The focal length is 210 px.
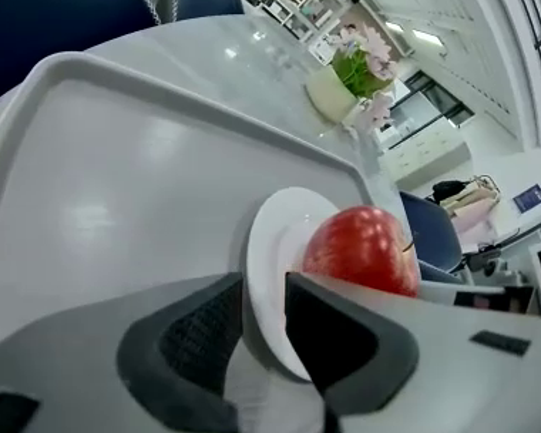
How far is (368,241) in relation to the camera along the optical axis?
0.13 m

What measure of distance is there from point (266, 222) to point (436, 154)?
168.62 inches

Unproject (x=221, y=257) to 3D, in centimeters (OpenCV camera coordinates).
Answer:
(-3.0, 2.5, 13.2)

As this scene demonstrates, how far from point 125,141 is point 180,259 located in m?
0.08

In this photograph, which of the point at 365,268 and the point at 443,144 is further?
the point at 443,144

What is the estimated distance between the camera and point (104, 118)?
0.340ft

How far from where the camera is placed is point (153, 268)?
0.337 ft

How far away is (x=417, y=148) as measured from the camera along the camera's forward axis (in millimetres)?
3485

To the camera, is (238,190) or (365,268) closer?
(365,268)

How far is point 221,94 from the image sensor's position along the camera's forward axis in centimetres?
21.4

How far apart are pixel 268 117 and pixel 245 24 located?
1.099ft

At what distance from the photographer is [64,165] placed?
8.4cm

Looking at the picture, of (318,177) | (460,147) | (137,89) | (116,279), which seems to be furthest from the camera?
(460,147)

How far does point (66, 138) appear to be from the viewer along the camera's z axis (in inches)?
3.37

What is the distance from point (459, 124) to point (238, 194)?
17.492 ft

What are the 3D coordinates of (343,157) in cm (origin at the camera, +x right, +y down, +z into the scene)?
(14.2, -11.0, 39.1)

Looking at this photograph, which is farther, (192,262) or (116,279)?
(192,262)

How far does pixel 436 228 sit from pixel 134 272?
96.8 cm

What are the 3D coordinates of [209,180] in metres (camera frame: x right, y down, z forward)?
(-0.043, -0.025, 0.146)

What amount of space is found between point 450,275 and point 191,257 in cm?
64.4

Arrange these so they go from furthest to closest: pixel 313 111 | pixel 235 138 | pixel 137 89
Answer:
pixel 313 111 > pixel 235 138 > pixel 137 89

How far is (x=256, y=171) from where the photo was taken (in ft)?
0.60

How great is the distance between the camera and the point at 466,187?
2520 millimetres
